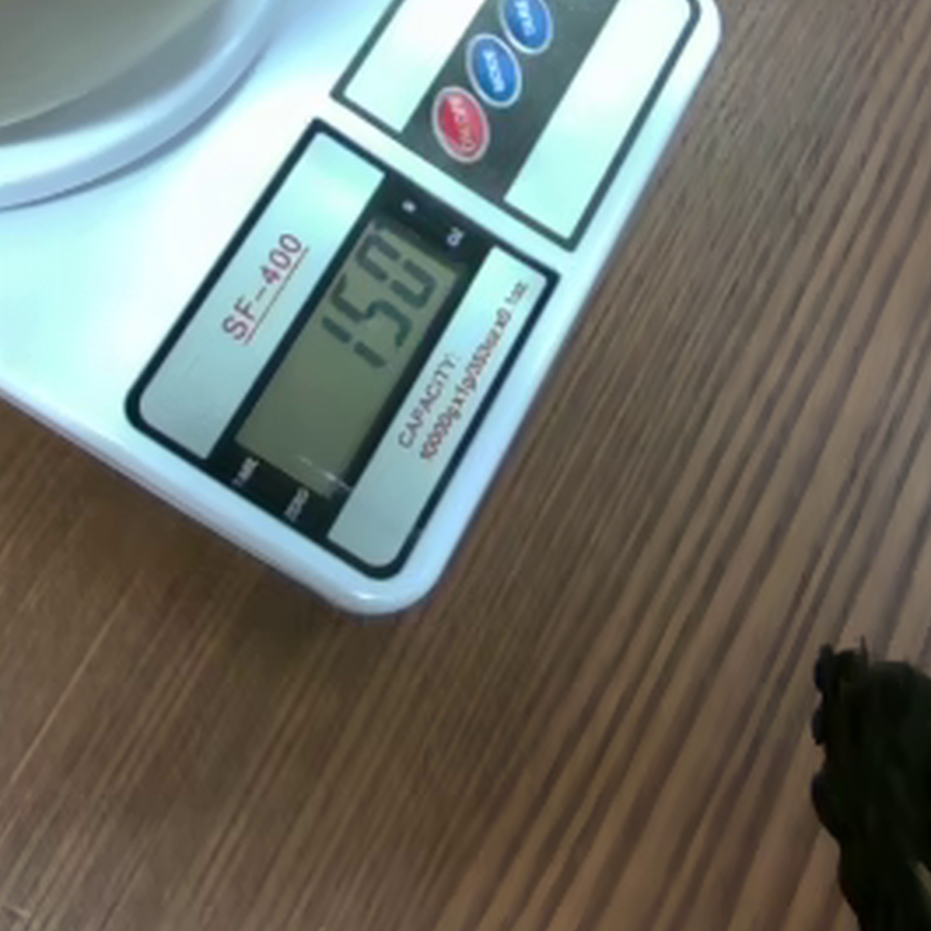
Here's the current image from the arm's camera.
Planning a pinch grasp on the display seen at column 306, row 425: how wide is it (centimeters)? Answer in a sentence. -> To grasp the display seen at column 306, row 425, the gripper must open about 2.0 centimeters.
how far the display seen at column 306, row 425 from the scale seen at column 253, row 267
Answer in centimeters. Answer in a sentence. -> Measured point to point, the display seen at column 306, row 425 and the scale seen at column 253, row 267 are 3.0 centimeters apart.
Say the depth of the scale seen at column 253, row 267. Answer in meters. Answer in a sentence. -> In camera coordinates, the scale seen at column 253, row 267 has a depth of 0.208 meters.
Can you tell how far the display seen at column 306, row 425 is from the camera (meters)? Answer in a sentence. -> The display seen at column 306, row 425 is at a depth of 0.202 meters.
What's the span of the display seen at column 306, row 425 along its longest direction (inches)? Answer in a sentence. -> At full length, the display seen at column 306, row 425 measures close to 2.0 inches.
